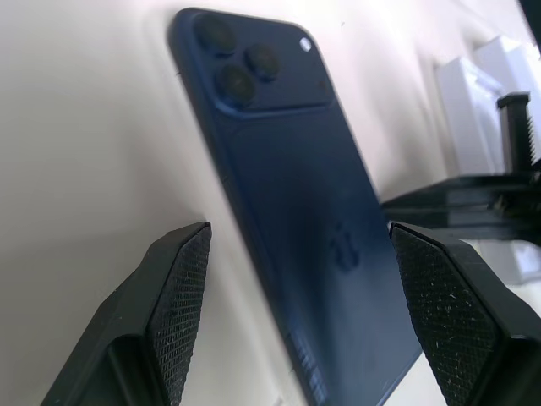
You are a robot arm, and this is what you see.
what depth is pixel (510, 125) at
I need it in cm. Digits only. 17.5
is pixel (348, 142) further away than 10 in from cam No
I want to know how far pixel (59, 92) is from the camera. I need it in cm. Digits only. 8.9
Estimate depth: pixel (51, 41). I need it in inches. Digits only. 3.6
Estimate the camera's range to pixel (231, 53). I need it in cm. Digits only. 11.7
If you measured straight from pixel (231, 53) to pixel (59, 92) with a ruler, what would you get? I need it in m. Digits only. 0.057
